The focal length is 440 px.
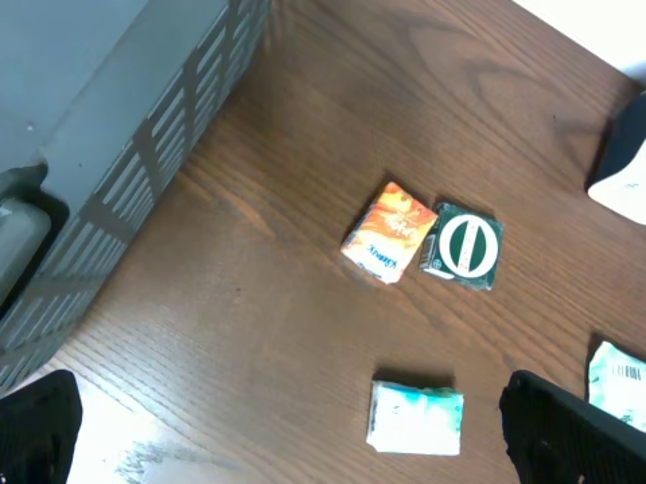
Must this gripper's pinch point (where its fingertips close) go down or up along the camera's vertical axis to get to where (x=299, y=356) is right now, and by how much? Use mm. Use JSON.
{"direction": "down", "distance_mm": 65}

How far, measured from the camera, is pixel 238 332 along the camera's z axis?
366 mm

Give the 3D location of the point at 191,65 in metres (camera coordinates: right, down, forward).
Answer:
(-0.059, -0.080, 0.192)

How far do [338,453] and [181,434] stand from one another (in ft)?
0.437

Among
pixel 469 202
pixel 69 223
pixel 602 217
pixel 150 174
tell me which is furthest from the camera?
pixel 602 217

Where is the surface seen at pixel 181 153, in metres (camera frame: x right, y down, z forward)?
(-0.101, -0.062, 0.302)

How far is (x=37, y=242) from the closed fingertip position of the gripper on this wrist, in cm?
11.2

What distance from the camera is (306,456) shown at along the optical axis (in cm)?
36.6

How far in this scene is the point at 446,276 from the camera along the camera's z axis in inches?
15.58

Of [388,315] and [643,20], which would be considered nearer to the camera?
[388,315]

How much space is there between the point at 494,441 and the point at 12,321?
0.400m

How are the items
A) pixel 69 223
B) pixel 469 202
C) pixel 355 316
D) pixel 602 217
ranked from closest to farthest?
pixel 69 223 < pixel 355 316 < pixel 469 202 < pixel 602 217

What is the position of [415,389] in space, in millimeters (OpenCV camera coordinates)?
(81, 132, 397)

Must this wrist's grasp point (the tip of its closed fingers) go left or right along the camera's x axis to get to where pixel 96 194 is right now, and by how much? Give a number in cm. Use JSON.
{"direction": "left", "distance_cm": 8.4}

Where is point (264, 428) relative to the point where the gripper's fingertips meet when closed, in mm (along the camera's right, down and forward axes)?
(-40, 122, 266)

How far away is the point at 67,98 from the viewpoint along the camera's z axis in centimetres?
35.1

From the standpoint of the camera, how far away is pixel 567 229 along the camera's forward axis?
0.457 m

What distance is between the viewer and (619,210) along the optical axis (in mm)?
467

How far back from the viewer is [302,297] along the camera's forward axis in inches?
15.08

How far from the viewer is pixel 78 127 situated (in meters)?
0.164

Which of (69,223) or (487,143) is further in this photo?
(487,143)

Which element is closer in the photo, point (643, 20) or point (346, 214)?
point (346, 214)

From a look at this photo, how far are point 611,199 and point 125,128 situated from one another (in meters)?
0.467

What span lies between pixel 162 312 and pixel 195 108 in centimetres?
17.7

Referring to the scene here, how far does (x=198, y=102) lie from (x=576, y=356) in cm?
41.7

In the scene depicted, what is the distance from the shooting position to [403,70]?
43.6cm

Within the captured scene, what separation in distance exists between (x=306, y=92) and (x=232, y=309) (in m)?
0.211
